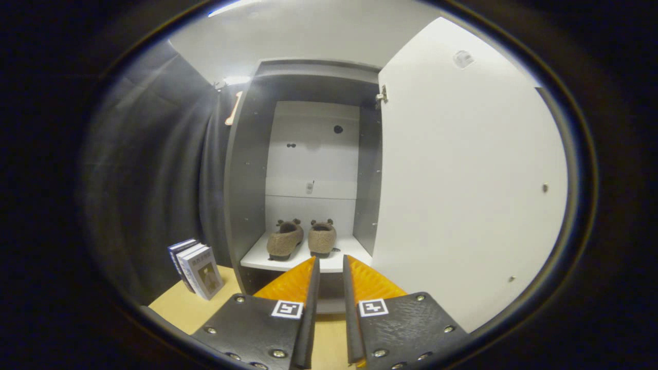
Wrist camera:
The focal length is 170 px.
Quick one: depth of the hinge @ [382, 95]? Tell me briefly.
Roughly 34.3 cm.
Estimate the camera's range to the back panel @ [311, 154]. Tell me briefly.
Around 61.7 cm.
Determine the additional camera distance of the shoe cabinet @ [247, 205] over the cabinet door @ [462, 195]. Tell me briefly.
That's about 24.5 cm.
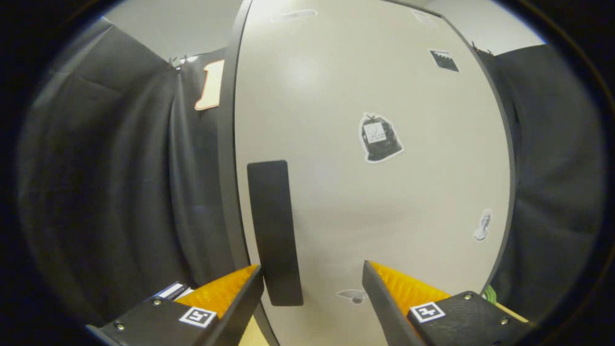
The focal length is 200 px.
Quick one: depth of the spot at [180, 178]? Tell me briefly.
Roughly 67.5 cm.
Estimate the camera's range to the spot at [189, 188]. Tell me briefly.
Around 68.0 cm.
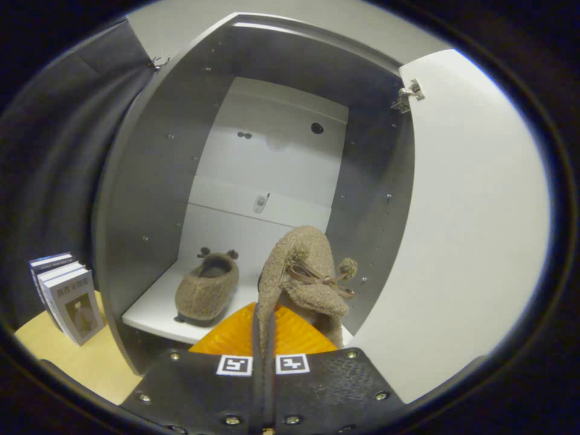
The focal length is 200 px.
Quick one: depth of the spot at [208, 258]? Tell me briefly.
Roughly 30.5 cm.
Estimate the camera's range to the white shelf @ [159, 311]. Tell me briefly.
Around 18.9 cm.
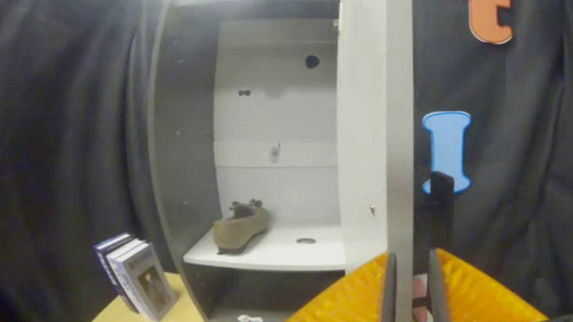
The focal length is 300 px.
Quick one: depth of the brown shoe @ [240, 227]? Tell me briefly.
Roughly 60.2 cm.
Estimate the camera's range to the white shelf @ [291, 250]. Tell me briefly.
Around 60.5 cm.
